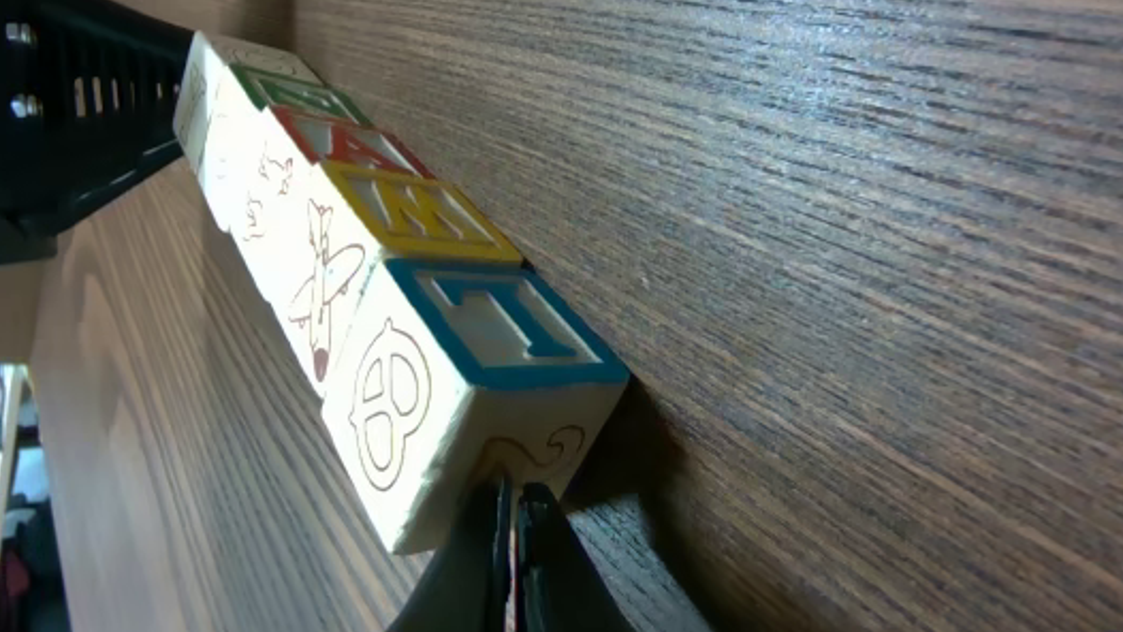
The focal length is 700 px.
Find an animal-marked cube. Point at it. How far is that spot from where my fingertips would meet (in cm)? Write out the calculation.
Where the fingertips would meet: pixel (510, 516), depth ≈ 9.5 cm
Animal-marked cube: pixel (479, 381), depth ≈ 8.4 cm
Ahead = object depth - fingertip depth = 8.4 - 9.5 = -1.1 cm
Right of the fingertips ≈ -0.4 cm
Down from the fingertips ≈ -2.0 cm
Straight-line distance = √(ahead² + right² + down²) = √((-1.1)² + (-0.4)² + (-2.0)²) = 2.3 cm
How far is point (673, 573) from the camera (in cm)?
9.5
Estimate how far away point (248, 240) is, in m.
0.140
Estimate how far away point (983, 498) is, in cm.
6.8
